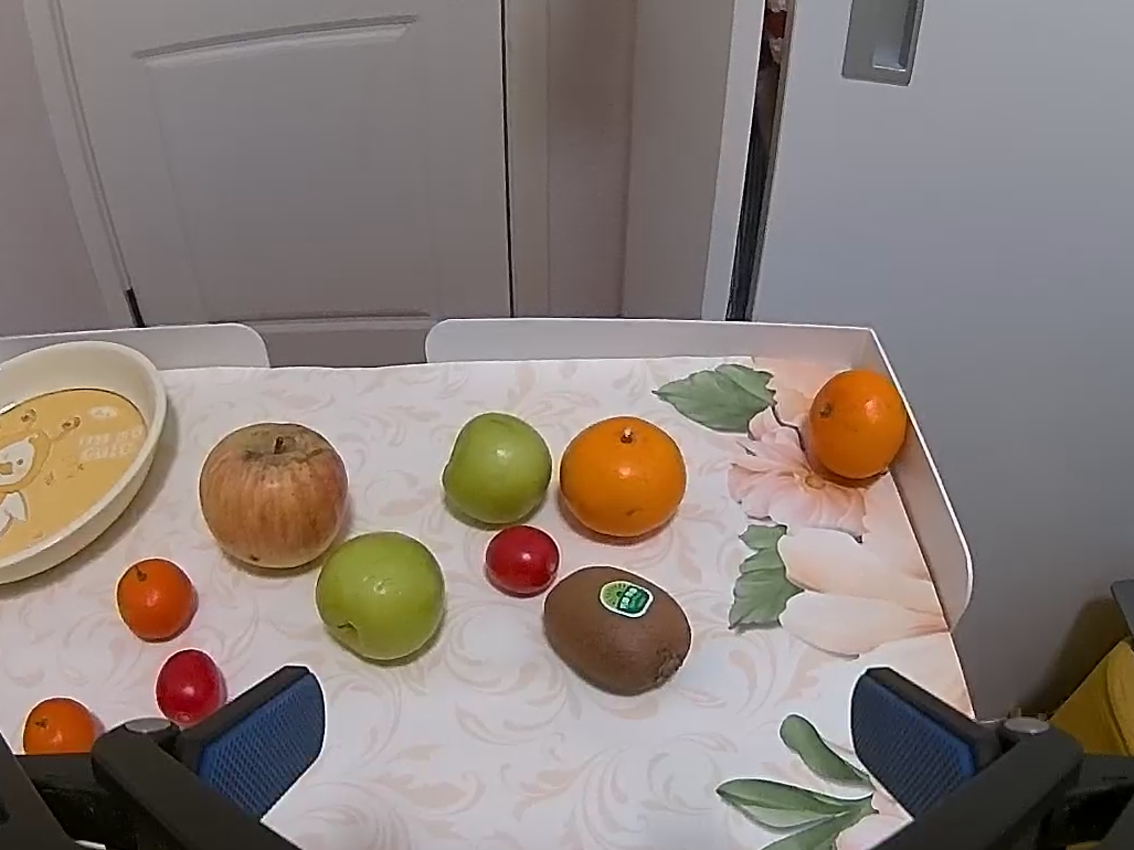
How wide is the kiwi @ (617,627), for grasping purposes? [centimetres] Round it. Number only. 6
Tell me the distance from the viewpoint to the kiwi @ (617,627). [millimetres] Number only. 327
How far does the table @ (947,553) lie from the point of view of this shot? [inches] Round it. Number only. 15
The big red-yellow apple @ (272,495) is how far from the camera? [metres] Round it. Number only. 0.35
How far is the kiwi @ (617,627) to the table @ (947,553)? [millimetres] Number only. 170
